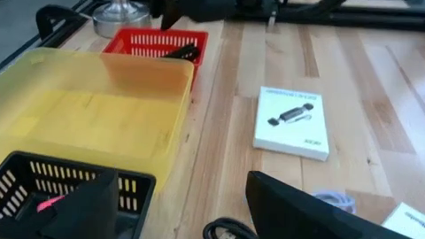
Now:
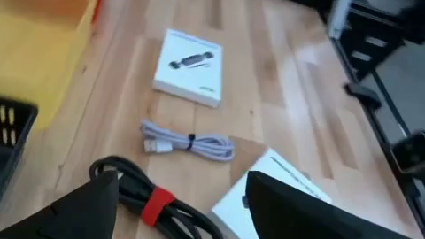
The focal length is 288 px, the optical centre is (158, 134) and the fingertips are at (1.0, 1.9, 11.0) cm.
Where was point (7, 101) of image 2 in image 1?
[130, 174]
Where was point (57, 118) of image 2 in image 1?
[169, 184]
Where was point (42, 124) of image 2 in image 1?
[157, 191]
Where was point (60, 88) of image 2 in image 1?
[169, 157]
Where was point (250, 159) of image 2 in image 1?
[377, 216]
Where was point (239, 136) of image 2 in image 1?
[358, 190]
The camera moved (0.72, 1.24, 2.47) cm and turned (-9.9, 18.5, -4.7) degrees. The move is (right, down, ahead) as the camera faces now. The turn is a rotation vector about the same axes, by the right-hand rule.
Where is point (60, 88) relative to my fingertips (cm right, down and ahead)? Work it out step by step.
Match in image 1: (169, 157)
Lens distortion: small
Corrected for the turn = (169, 157) rotated by (9.9, -18.5, 4.7) degrees = (74, 104)
Parallax in y = 104 − 88 = 16 px
Pixels from centre = 104 − 134 = -30 px
Depth = (focal length × move down − pixels from centre × move ahead) / parallax = (288 × 1.24 − (-30) × 2.47) / 16 = (357.12 − (-74.1)) / 16 = 431.22 / 16 = 27.0 cm
Right of the camera = (x − centre x) × depth / focal length = (60 − 158) × 27.0 / 288 = -9.2 cm
Down from the camera = (y − centre y) × depth / focal length = (88 − 134) × 27.0 / 288 = -4.3 cm
Offset = (right, down, depth) − fingertips = (-9.2, -4.3, 27.0) − (1.0, 1.9, 11.0) = (-10.2, -6.2, 16.0) cm
Between the fingers? no
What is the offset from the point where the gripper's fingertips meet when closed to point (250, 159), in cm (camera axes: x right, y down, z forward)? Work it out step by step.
Match in image 1: (377, 216)
Lens distortion: small
Corrected for the turn = (377, 216) rotated by (9.9, -18.5, 4.7) degrees = (247, 166)
Parallax in y = 166 − 159 = 7 px, too small to triangulate
Depth ≈ 32.2 cm
Right of the camera = (x − centre x) × depth / focal length = (250 − 158) × 32.2 / 288 = 10.3 cm
Down from the camera = (y − centre y) × depth / focal length = (159 − 134) × 32.2 / 288 = 2.8 cm
Offset = (right, down, depth) − fingertips = (10.3, 2.8, 32.2) − (1.0, 1.9, 11.0) = (9.3, 0.9, 21.2) cm
Between the fingers? no
